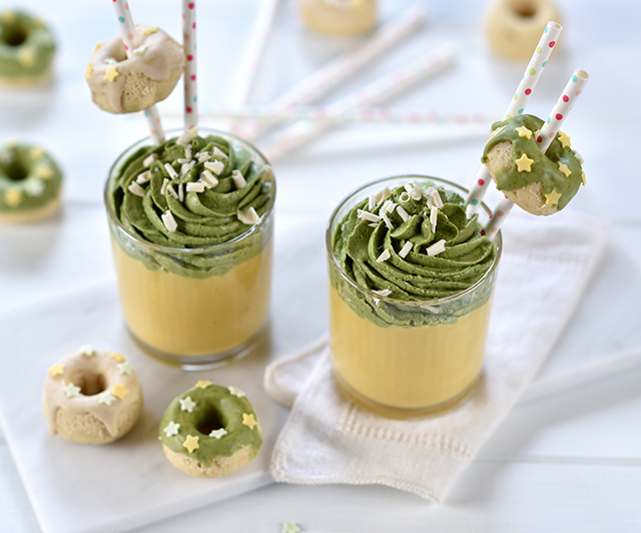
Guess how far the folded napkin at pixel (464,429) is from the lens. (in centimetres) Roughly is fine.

~56 cm

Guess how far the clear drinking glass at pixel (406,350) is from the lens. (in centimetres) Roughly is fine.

~53 cm

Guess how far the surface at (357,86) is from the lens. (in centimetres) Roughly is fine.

~77 cm

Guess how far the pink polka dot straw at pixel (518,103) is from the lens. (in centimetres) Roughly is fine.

~49 cm

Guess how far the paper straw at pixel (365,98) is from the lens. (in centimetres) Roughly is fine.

~75 cm

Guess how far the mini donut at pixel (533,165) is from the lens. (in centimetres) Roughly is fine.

~47 cm

